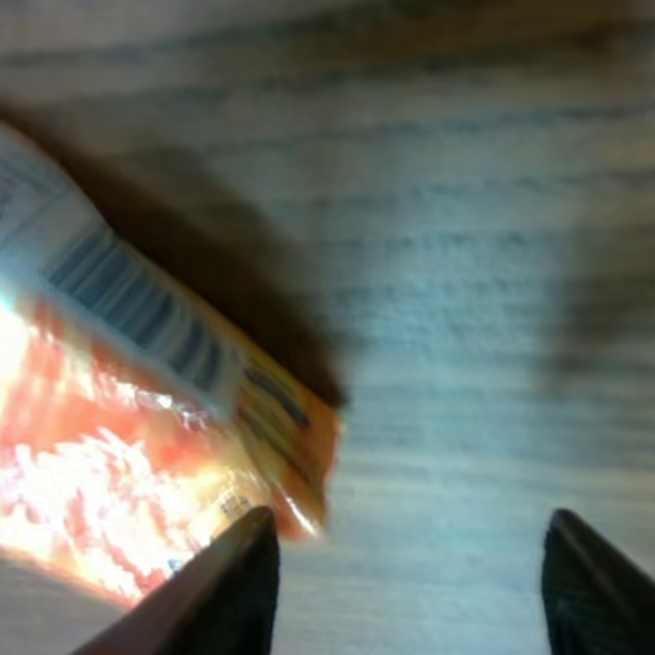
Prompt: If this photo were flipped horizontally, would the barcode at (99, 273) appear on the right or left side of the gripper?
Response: right

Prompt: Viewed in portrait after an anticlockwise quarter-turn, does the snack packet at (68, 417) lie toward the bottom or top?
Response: bottom

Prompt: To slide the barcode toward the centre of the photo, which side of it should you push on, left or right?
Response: left

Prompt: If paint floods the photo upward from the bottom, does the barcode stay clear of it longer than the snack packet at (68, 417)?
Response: yes

